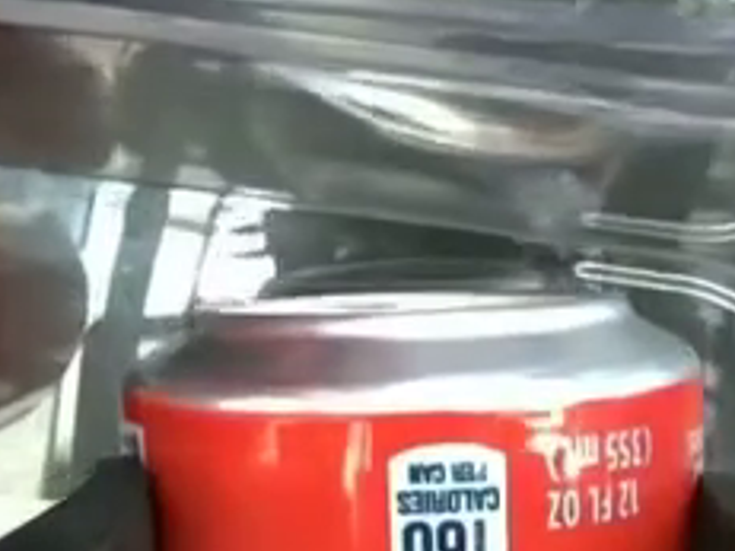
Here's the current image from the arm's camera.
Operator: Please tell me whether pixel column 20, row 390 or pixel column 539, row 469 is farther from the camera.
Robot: pixel column 20, row 390
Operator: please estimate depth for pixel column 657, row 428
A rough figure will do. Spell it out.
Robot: nine centimetres
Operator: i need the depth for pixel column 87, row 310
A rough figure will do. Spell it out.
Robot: thirteen centimetres
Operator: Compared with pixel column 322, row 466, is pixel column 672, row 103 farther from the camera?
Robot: yes
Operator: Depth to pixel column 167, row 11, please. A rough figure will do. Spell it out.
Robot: twelve centimetres
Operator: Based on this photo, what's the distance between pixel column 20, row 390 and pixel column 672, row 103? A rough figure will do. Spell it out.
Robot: nine centimetres
